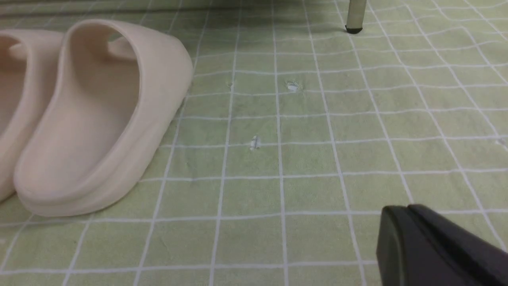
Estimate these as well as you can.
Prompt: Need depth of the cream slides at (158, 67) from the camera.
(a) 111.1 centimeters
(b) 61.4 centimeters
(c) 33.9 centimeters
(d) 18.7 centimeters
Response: c

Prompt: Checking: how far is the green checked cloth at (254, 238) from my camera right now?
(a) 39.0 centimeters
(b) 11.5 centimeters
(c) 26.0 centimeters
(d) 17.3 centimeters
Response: c

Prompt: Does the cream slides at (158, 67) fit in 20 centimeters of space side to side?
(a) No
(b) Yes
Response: b

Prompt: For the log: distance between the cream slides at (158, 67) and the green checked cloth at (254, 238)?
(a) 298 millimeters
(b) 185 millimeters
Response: b

